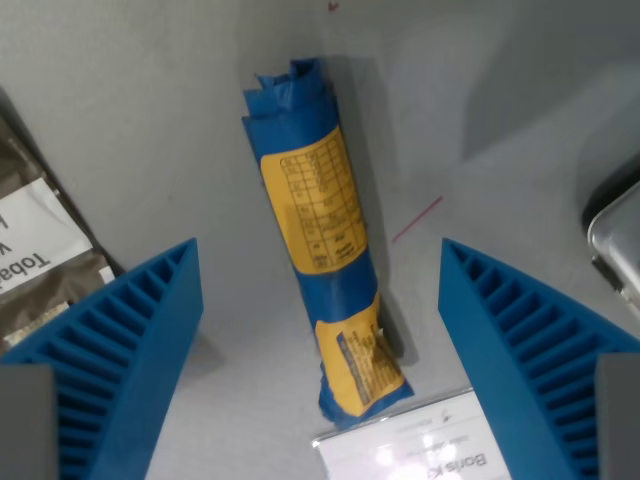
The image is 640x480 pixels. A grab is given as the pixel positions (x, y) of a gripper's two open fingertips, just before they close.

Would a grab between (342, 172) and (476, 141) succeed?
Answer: No

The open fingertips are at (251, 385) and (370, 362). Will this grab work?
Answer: No

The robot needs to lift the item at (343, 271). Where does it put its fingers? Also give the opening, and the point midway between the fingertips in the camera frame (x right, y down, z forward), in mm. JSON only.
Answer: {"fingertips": [[271, 264], [394, 233]], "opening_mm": 54, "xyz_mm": [4, 1, 255]}

